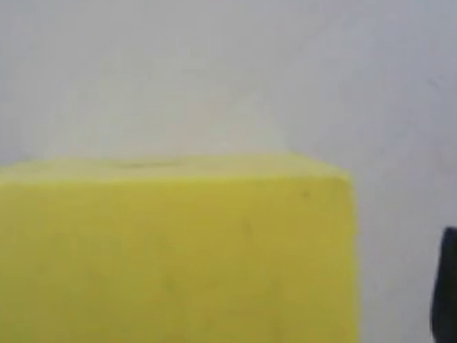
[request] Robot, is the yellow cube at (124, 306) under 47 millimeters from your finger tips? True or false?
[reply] True
